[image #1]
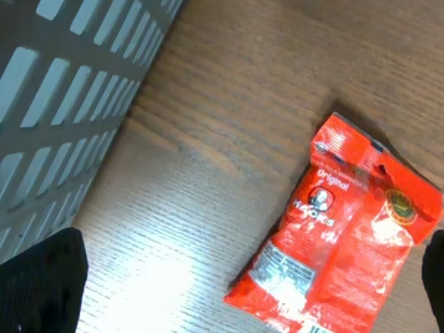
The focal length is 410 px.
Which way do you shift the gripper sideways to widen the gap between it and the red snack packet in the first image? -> left
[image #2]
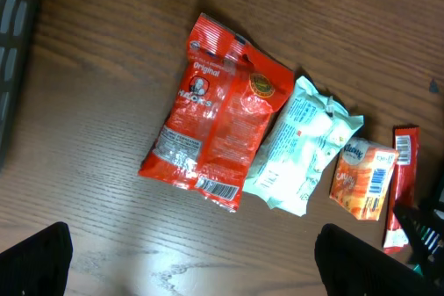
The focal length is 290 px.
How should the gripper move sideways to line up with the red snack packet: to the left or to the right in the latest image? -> right
